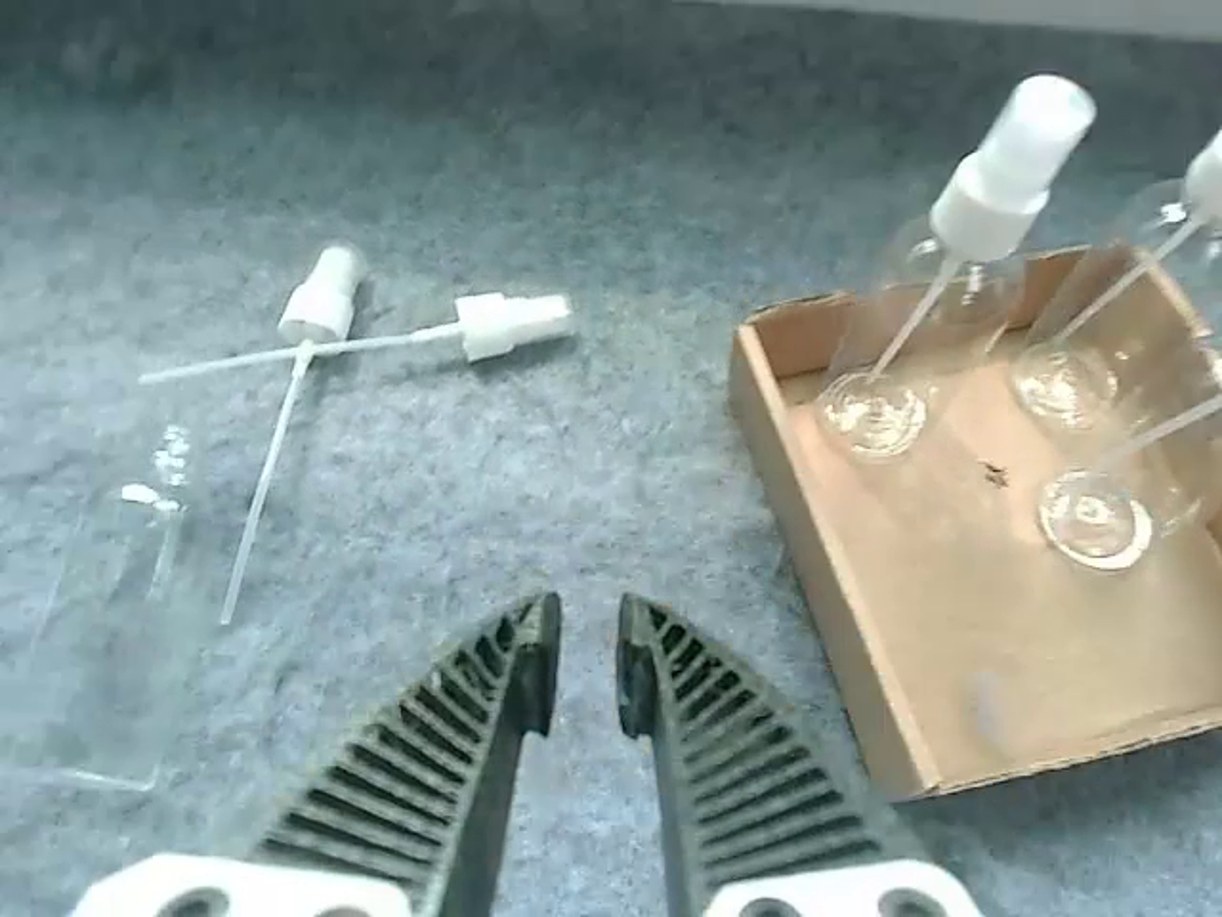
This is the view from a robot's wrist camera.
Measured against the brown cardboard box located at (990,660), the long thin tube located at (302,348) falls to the left in the image.
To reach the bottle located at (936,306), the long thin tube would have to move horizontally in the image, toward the right.
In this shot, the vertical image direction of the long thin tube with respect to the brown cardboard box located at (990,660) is up.
